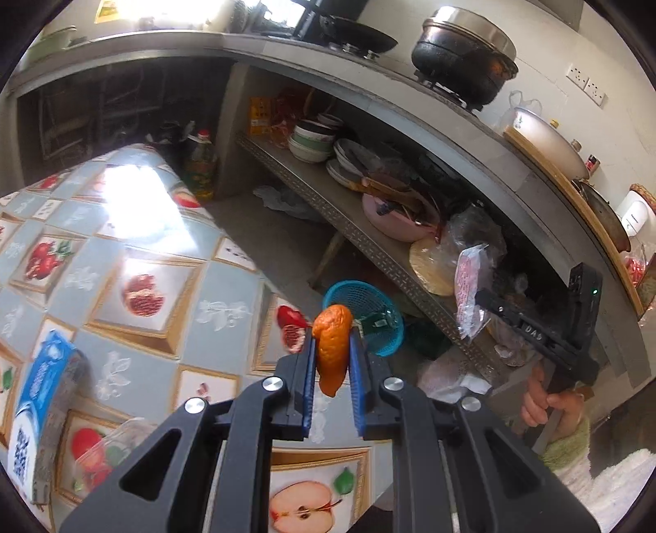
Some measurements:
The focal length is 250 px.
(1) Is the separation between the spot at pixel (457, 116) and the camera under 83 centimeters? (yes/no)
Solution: yes
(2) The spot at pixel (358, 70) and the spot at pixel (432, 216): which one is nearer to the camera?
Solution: spot at pixel (358, 70)
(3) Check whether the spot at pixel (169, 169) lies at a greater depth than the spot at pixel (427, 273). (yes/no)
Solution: no
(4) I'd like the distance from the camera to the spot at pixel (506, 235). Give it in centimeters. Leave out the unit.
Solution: 76.0
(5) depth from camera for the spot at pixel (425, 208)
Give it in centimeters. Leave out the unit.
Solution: 79.1
